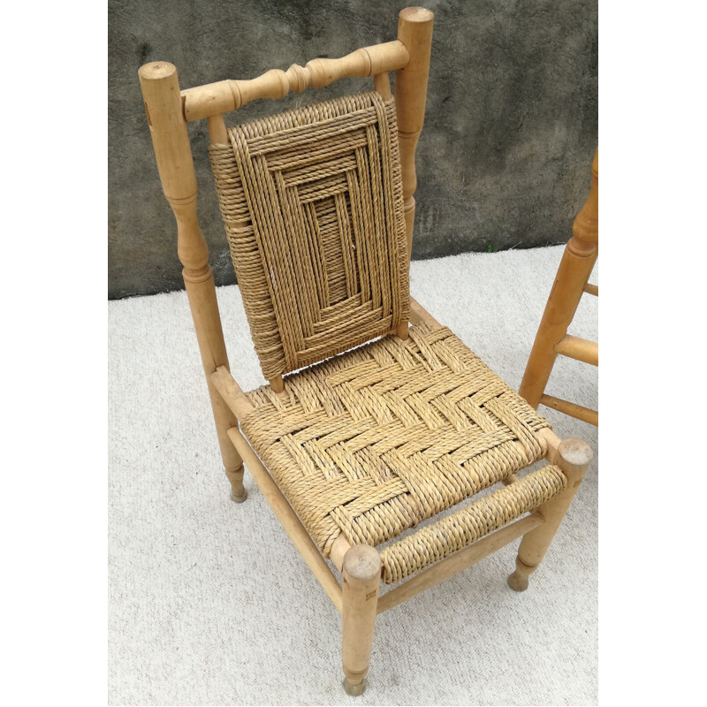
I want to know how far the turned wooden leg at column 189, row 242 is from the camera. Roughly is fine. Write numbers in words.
Six feet.

